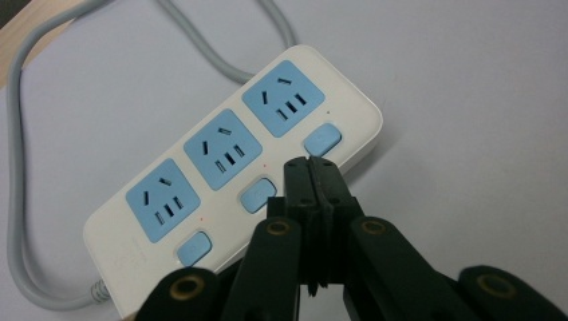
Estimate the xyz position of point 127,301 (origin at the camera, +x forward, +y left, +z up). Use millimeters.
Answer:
(145, 78, -71)

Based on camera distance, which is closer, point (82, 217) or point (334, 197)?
point (334, 197)

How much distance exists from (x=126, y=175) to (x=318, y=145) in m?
0.136

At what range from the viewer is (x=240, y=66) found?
0.201m

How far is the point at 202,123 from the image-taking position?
0.532 feet

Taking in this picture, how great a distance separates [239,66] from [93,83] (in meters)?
0.120

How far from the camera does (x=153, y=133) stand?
0.202 metres

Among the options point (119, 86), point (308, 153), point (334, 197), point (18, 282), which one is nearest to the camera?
point (334, 197)

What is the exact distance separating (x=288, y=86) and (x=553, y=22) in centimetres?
16.2

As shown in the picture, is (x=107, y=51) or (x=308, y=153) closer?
(x=308, y=153)

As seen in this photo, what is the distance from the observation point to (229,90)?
0.648 feet

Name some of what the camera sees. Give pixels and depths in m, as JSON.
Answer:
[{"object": "small blue switch", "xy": [256, 197], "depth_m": 0.145}]

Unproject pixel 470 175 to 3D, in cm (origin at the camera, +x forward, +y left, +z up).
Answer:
(15.7, -10.2, -0.8)

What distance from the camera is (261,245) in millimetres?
66

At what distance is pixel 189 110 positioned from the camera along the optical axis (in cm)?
20.0

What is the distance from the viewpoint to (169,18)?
0.738 feet

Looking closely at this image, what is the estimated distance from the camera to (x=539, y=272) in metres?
0.141

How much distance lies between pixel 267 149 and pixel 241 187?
0.078 ft
